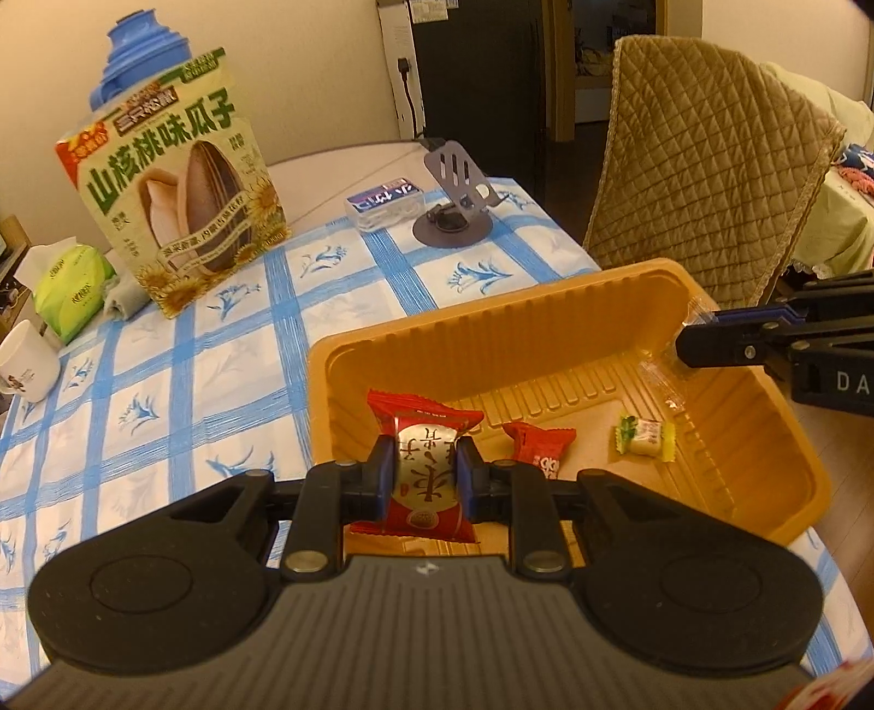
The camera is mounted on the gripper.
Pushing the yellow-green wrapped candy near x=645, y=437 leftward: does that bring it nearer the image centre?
yes

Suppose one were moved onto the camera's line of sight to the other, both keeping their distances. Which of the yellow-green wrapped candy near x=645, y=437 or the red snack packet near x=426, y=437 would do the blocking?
the red snack packet

